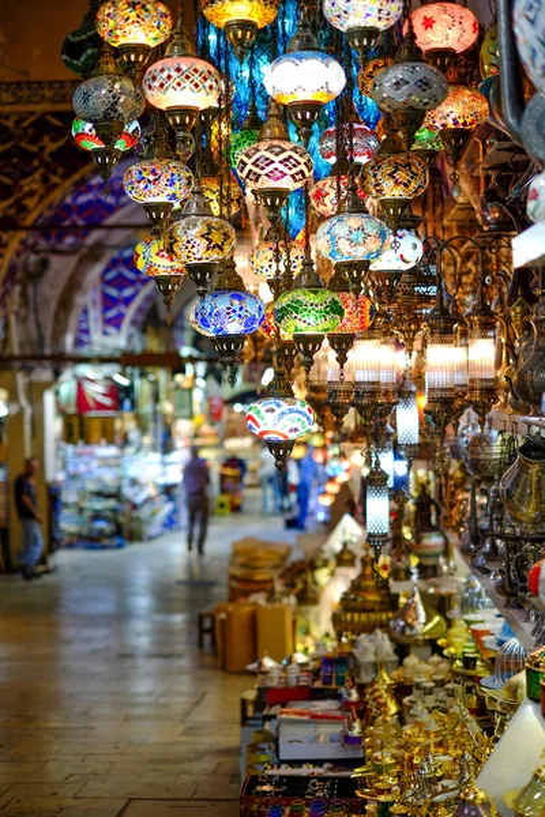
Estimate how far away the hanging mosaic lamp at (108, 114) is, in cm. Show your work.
Edges: (105, 46), (106, 182)
True size ≈ 36.7 cm
Size in the image = √((106 - 105)² + (182 - 46)²) = 136 px
Focal length ≈ 1300 px
Depth = focal length · true size / size in the image = 1300 · 36.7 / 136 = 350.8 cm
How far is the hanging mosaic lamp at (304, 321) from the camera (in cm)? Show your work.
Edges: (309, 256), (307, 372)
True size ≈ 33.0 cm
Size in the image = √((309 - 307)² + (372 - 256)²) = 116 px
Depth = focal length · true size / size in the image = 1300 · 33.0 / 116 = 369.8 cm
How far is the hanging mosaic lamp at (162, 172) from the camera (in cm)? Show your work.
Edges: (158, 113), (155, 231)
True size ≈ 35.0 cm
Size in the image = √((158 - 155)² + (231 - 113)²) = 118 px
Depth = focal length · true size / size in the image = 1300 · 35.0 / 118 = 385.6 cm
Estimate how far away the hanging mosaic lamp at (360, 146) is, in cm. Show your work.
Edges: (319, 143), (379, 143)
True size ≈ 19.4 cm
Size in the image = 379 - 319 = 60 px
Depth = focal length · true size / size in the image = 1300 · 19.4 / 60 = 420.3 cm
